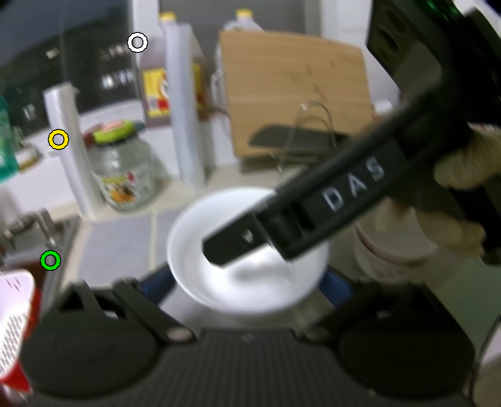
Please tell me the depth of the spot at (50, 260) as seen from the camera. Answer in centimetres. 27 cm
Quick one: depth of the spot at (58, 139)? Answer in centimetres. 28 cm
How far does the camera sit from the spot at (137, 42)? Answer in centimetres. 38 cm
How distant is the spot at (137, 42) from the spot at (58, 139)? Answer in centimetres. 29 cm
